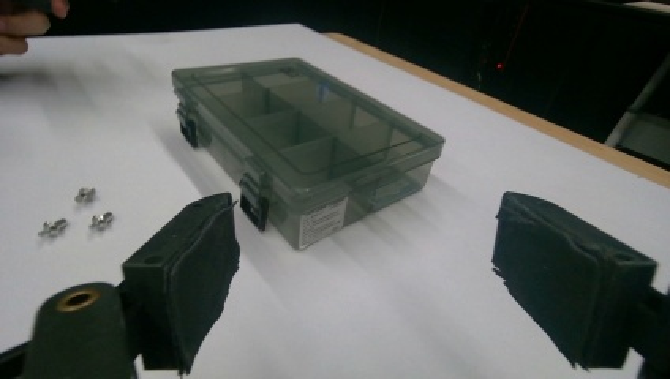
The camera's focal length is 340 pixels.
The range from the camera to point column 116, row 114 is 322 millimetres.
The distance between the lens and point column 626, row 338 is 65 millimetres.
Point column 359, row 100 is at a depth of 310 millimetres.
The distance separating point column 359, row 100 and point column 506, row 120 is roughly 213 millimetres.
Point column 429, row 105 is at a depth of 427 millimetres.
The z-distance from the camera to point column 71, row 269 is 186 millimetres.
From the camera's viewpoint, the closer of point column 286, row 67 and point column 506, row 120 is point column 286, row 67.
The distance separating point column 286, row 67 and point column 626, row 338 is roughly 334 millimetres.
